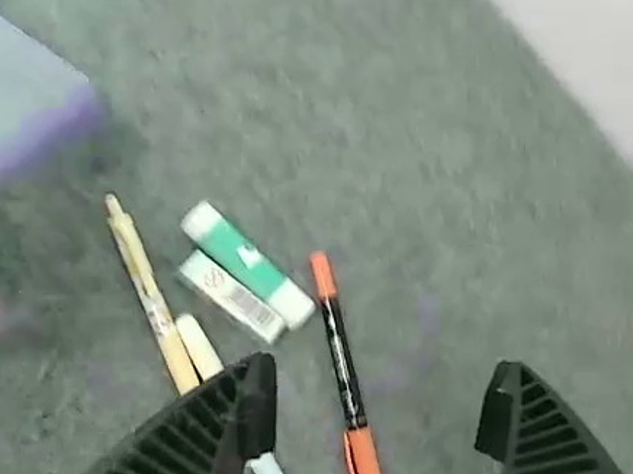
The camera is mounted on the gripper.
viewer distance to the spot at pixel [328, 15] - 42.9cm
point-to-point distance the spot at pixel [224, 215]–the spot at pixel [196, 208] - 1.5cm
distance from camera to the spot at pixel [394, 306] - 38.4cm
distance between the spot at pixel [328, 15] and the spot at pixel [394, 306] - 19.3cm
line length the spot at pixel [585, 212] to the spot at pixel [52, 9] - 35.7cm
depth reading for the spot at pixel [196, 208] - 36.1cm
